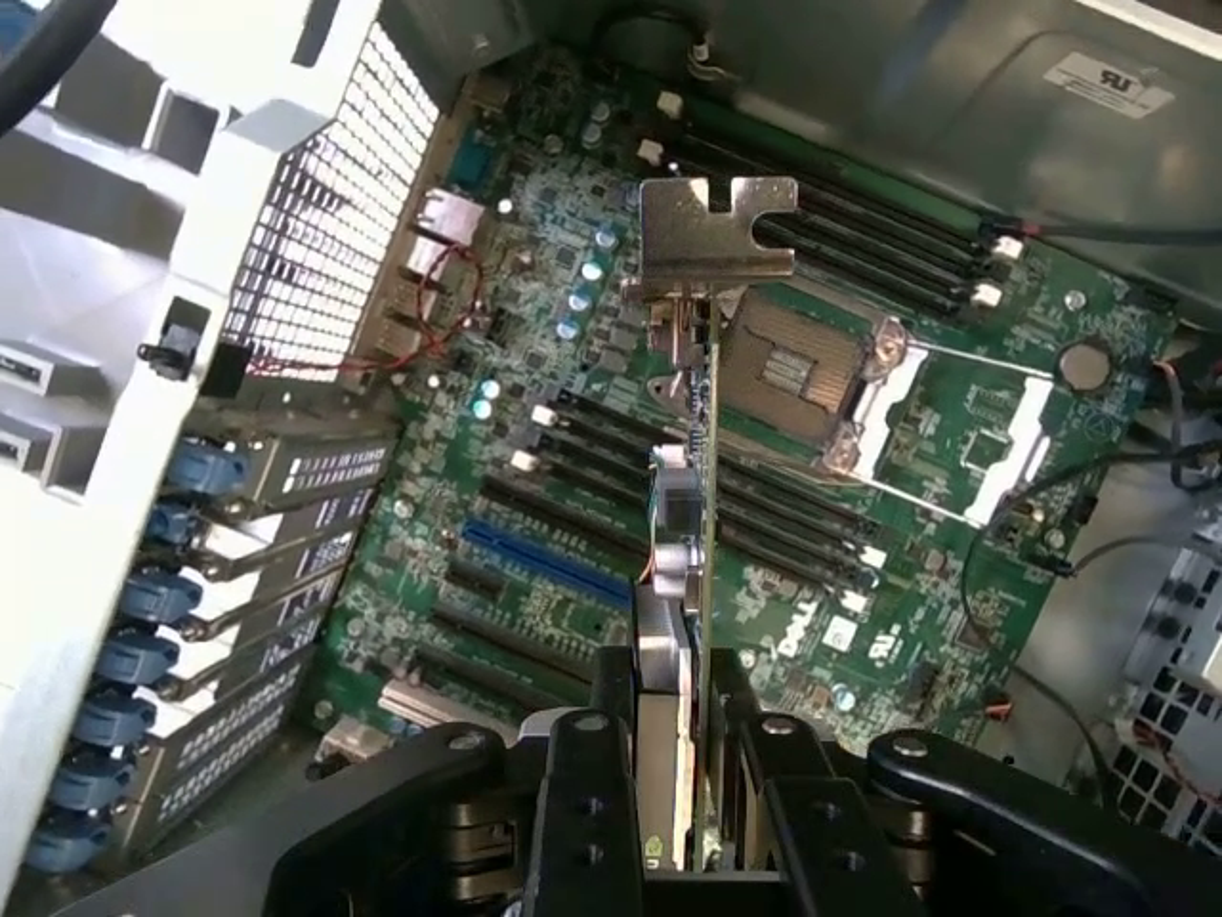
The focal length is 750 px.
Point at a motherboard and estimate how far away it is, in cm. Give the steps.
Location: (940, 362)
Opposite edges: (405, 368), (1032, 626)
Size in pixels = sqrt((1032 - 405)^2 + (626 - 368)^2) = 678 px
Physical size ≈ 29.1 cm
Distance = focal length * physical size / size in pixels = 750 * 29.1 / 678 = 32.2 cm
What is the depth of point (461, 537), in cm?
33.1
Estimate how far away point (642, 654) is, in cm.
14.1
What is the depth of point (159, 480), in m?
0.18
